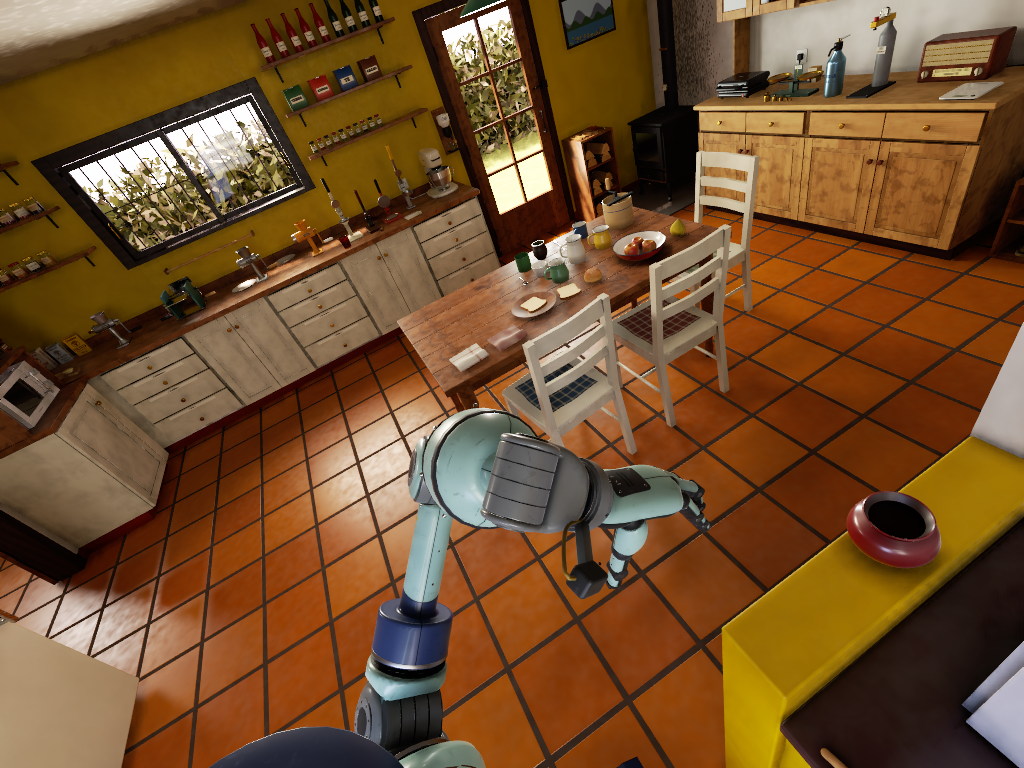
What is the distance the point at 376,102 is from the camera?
3.68 metres

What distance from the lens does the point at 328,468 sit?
3.00 m

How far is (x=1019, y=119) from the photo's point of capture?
236.1cm

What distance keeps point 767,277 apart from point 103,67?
181.31 inches

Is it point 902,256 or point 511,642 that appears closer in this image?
point 511,642

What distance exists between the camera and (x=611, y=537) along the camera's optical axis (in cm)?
204.9

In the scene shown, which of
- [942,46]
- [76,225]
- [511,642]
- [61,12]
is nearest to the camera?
[511,642]

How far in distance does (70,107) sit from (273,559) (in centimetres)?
320.5

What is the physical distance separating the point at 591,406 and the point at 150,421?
3443 millimetres

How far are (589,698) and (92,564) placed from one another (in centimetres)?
331.7

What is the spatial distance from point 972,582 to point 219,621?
2907 mm

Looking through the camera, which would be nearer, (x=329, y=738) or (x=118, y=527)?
(x=329, y=738)

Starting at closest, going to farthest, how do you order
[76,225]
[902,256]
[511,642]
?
[511,642], [902,256], [76,225]

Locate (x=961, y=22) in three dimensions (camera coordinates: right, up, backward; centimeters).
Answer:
(250.9, 201.8, -254.3)

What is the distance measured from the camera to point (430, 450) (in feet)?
1.49

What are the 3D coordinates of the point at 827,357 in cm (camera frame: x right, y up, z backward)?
(170.3, 14.3, -246.0)

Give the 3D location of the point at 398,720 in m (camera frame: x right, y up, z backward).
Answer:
(-0.148, -0.440, -0.596)

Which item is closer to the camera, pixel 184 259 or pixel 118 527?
pixel 118 527

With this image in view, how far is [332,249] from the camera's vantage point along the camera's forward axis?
3.67 metres

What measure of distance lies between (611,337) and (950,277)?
227.5 cm

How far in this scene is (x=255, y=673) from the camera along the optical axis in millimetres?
2063

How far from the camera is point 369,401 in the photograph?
346.2 centimetres

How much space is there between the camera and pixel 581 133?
14.310ft
